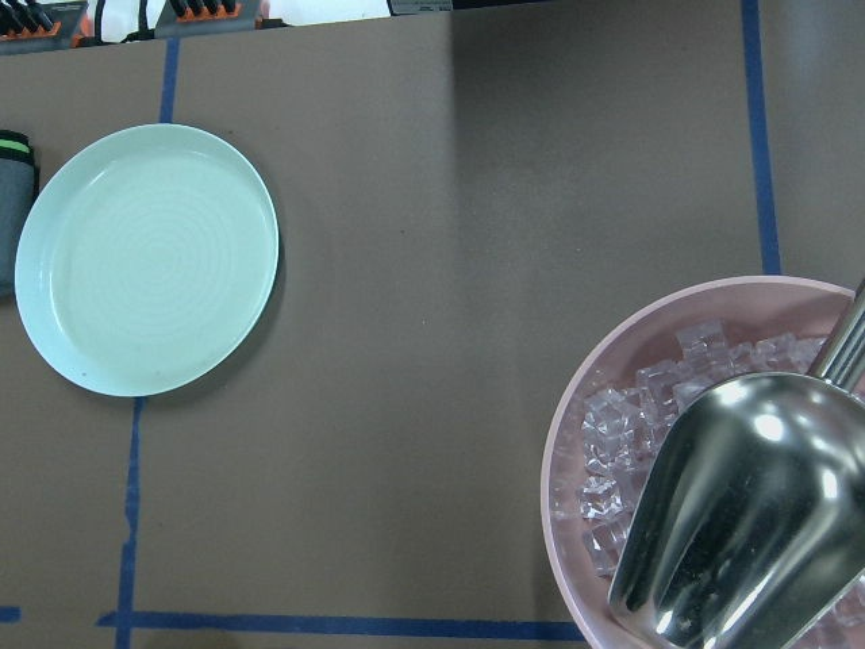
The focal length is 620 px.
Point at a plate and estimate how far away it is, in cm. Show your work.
Location: (149, 249)
Opposite edges: (45, 361), (246, 160)
Size in pixels = √((246 - 45)² + (361 - 160)²) = 284 px
True size ≈ 18.8 cm
Distance = focal length · true size / size in pixels = 620 · 18.8 / 284 = 41.0 cm
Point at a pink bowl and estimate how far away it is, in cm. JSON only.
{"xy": [758, 307], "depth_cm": 30.9}
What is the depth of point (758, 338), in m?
0.329
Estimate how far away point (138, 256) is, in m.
0.433
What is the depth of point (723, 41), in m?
0.406
